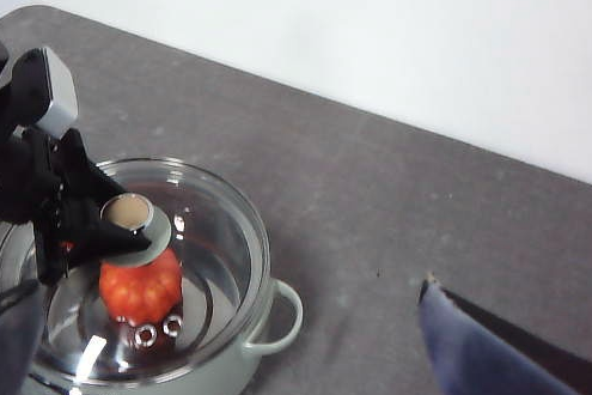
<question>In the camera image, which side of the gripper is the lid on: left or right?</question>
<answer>Left.</answer>
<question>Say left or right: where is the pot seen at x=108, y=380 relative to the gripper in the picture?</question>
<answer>Left.</answer>
